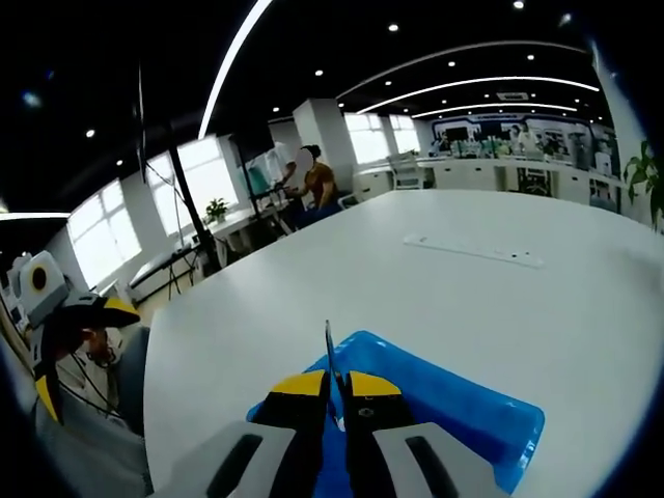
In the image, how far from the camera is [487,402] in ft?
0.30

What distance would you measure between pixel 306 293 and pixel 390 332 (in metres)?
0.18

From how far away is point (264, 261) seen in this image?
585 millimetres

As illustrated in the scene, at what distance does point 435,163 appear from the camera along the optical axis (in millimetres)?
2206

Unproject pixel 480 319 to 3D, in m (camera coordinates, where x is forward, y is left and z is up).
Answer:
(0.208, -0.170, -0.061)

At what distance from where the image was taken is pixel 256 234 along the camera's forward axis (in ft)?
8.47

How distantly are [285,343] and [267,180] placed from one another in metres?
1.71

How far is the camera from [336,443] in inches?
5.22

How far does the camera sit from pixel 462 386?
10.8 centimetres

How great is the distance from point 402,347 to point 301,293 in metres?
0.21

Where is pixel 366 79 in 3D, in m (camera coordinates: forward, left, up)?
(2.867, -0.582, 3.416)

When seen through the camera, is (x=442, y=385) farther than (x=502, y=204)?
No

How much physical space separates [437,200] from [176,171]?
0.98 metres

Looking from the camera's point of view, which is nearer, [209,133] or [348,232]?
[348,232]

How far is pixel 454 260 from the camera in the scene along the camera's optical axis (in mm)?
332

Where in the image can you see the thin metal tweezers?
[331,361]

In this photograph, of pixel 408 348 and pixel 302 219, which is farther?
pixel 302 219

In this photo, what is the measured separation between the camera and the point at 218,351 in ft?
0.91
